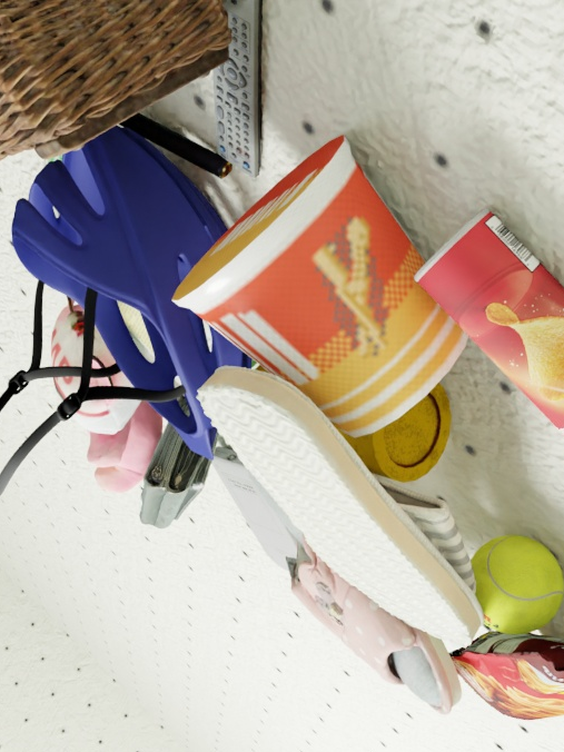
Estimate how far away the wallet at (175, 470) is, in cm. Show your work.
Edges: (178, 433), (143, 523)
Physical span across the view ≈ 8.9 cm
Apparent span = √((178 - 143)² + (523 - 433)²) = 97 px
Focal length ≈ 1020 px
Distance from the camera = focal length · physical span / apparent span = 1020 · 8.9 / 97 = 93.6 cm
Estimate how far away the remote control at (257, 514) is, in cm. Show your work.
Edges: (216, 444), (295, 564)
Physical span across the view ≈ 13.8 cm
Apparent span = √((295 - 216)² + (564 - 444)²) = 144 px
Distance from the camera = focal length · physical span / apparent span = 1020 · 13.8 / 144 = 97.8 cm
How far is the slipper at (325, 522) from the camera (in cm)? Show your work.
Edges: (222, 368), (456, 646)
Physical span across the view ≈ 21.5 cm
Apparent span = √((456 - 222)² + (646 - 368)²) = 363 px
Distance from the camera = focal length · physical span / apparent span = 1020 · 21.5 / 363 = 60.4 cm
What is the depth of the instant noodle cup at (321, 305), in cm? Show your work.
Edges: (244, 212), (427, 394)
Physical span across the view ≈ 14.1 cm
Apparent span = √((427 - 244)² + (394 - 212)²) = 258 px
Distance from the camera = focal length · physical span / apparent span = 1020 · 14.1 / 258 = 55.7 cm
